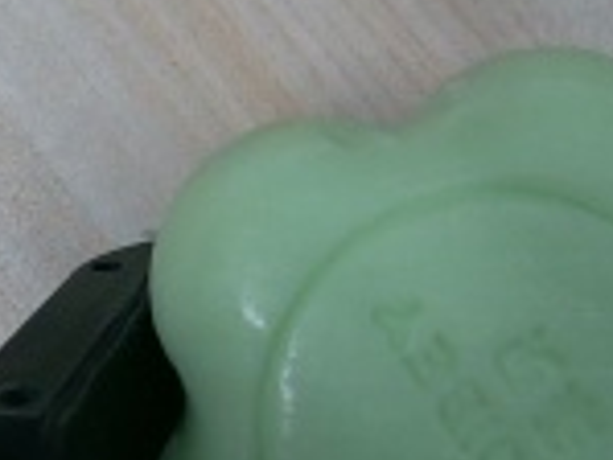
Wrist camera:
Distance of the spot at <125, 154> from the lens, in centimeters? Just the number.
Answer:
10.8
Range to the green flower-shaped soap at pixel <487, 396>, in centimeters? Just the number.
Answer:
6.3
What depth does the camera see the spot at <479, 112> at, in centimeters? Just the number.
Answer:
7.0
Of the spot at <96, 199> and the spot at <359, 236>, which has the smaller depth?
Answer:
spot at <359, 236>
